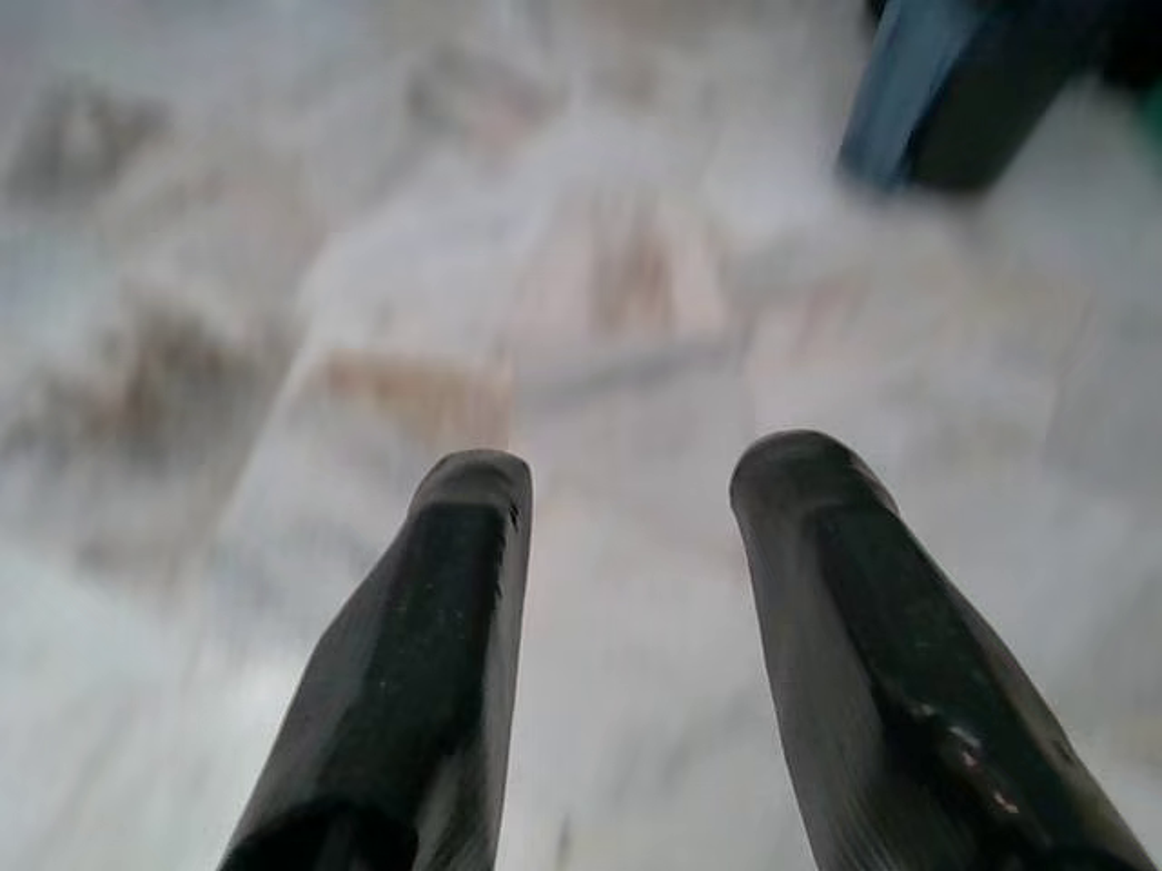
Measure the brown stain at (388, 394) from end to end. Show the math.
Real size ≈ 25.5 cm
Edge pixels: (322, 380), (509, 422)
Size in pixels = √((509 − 322)² + (422 − 380)²) = 192 px
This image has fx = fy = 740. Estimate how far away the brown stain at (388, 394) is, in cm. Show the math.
Distance from the camera = focal length × real size / size in pixels = 740 × 25.5 / 192 = 98.3 cm
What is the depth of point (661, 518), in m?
0.86
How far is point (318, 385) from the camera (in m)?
0.95
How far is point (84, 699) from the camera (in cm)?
76.1
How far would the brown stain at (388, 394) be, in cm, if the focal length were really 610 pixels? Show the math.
Distance from the camera = focal length × real size / size in pixels = 610 × 25.5 / 192 = 81.0 cm
